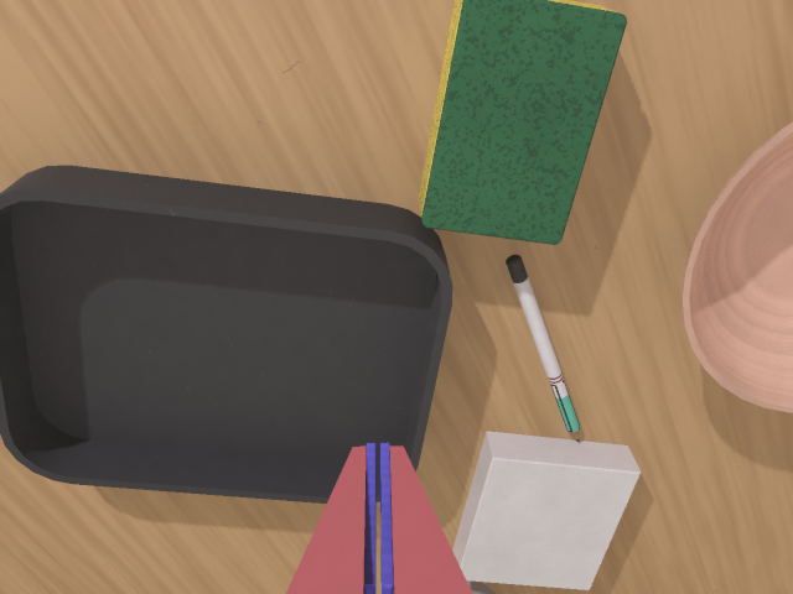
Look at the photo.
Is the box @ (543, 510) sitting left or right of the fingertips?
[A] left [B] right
[B] right
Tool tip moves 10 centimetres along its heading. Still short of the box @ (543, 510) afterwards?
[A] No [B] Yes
[B] Yes
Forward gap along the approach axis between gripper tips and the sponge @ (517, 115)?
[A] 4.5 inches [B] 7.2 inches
[B] 7.2 inches
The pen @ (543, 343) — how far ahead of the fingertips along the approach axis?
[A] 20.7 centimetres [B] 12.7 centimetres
[A] 20.7 centimetres
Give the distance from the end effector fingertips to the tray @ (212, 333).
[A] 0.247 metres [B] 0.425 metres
[A] 0.247 metres
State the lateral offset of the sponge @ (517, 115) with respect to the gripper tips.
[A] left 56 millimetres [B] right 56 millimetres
[B] right 56 millimetres
